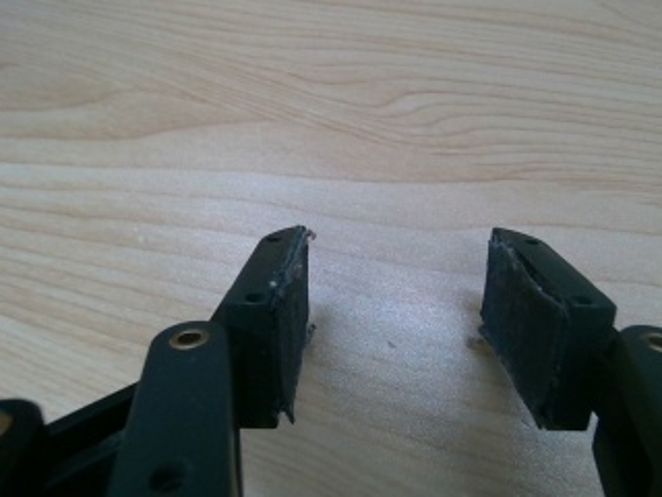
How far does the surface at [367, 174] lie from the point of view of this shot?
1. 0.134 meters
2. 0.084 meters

1

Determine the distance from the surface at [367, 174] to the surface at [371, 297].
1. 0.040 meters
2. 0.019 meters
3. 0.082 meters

1

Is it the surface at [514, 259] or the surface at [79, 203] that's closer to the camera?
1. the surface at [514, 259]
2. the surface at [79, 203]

1

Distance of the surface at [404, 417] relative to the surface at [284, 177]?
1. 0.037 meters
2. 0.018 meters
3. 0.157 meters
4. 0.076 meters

4

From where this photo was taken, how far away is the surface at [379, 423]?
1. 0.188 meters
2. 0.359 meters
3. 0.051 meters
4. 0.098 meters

4

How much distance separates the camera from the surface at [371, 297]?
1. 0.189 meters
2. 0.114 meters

2

